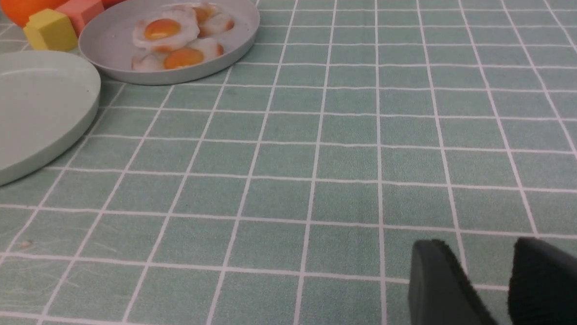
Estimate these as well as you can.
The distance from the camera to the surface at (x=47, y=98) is 16.4in.
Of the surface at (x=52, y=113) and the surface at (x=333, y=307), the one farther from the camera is the surface at (x=52, y=113).
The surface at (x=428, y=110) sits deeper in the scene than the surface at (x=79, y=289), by 4.2in.
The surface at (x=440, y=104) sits 15.0in from the camera.
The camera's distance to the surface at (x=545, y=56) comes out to 16.7in.
